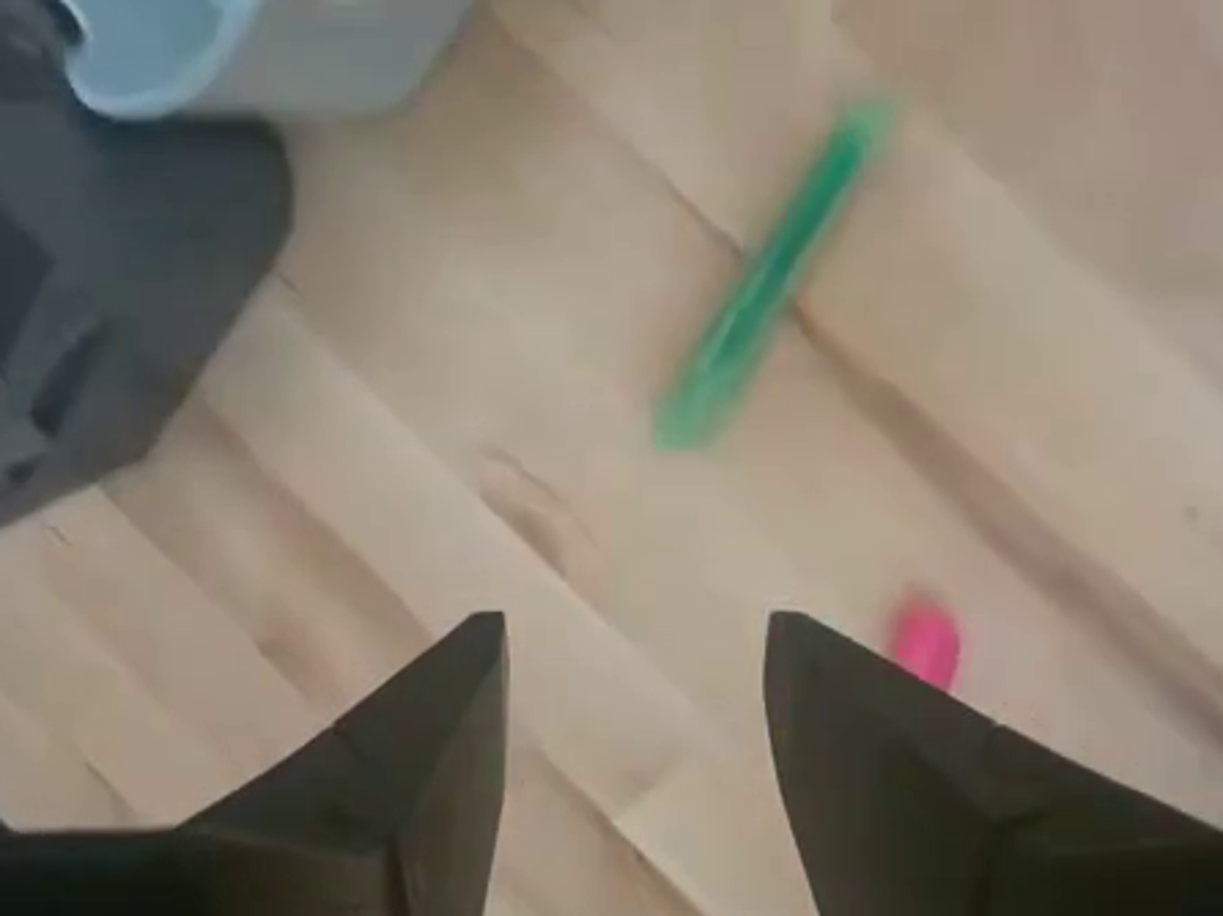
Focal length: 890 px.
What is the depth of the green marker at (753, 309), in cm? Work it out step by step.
Physical size: about 8.9 cm
Endpoints: (673, 447), (876, 99)
Apparent size = sqrt((876 - 673)^2 + (447 - 99)^2) = 403 px
Depth = focal length * physical size / apparent size = 890 * 8.9 / 403 = 19.7 cm
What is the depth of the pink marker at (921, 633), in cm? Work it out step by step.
Physical size: about 1.8 cm
Endpoints: (893, 616), (960, 658)
Apparent size = sqrt((960 - 893)^2 + (658 - 616)^2) = 79 px
Depth = focal length * physical size / apparent size = 890 * 1.8 / 79 = 20.3 cm
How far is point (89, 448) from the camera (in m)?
0.23
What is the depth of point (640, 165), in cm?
20.7
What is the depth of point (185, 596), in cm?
28.0
